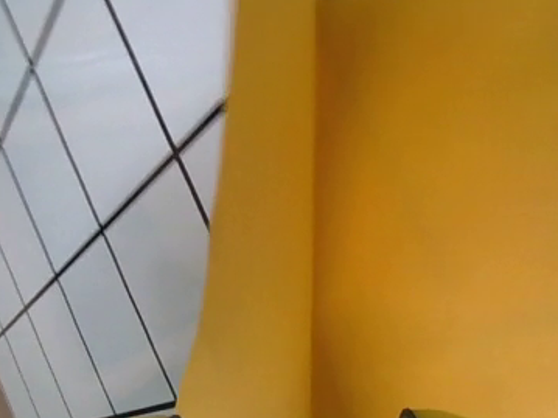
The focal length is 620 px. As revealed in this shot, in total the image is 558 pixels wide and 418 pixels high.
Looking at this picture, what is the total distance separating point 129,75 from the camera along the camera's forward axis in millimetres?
263

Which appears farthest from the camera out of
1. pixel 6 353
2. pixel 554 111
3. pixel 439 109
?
pixel 6 353

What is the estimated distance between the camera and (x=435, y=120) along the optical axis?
0.510ft

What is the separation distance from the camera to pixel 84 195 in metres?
0.334

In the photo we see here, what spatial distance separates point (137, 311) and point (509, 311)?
0.220m

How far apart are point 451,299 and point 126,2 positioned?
0.174m

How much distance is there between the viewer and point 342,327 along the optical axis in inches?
7.87

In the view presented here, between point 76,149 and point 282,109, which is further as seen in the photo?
point 76,149

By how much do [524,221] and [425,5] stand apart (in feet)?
0.187

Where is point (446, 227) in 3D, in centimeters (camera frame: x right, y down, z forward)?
(4.4, 0.5, 16.1)

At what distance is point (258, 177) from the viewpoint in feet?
0.452

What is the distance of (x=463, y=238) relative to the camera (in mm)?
159

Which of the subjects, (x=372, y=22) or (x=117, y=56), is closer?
(x=372, y=22)

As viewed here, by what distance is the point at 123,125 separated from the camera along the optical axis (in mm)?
279

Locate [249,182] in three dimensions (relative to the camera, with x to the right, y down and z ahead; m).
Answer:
(-0.006, -0.006, 0.136)

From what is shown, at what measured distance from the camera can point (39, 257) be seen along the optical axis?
0.421m

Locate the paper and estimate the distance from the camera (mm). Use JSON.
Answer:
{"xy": [481, 181], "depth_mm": 151}
